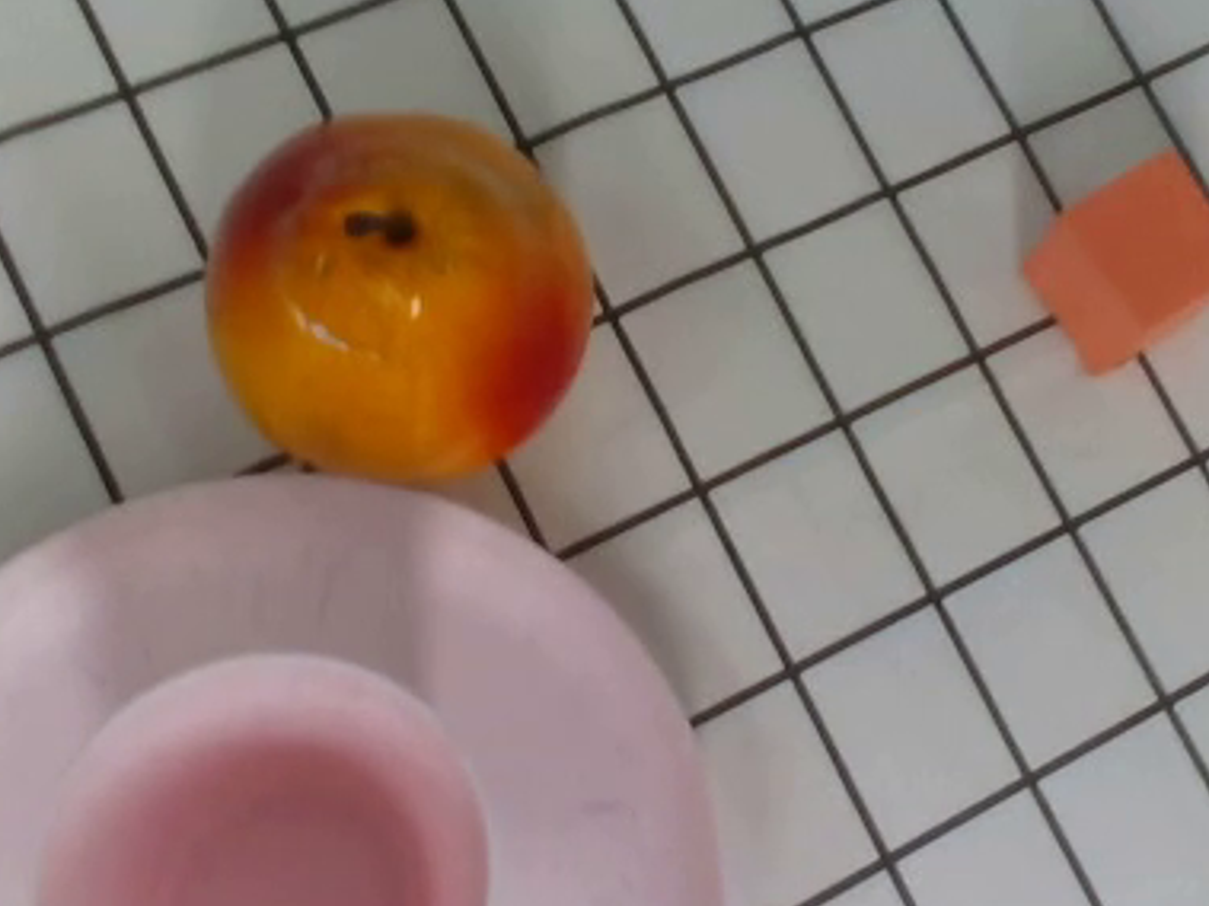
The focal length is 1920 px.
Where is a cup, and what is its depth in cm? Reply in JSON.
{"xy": [266, 875], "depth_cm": 41.2}
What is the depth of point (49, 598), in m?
0.429
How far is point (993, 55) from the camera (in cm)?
53.4
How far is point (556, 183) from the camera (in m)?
0.501
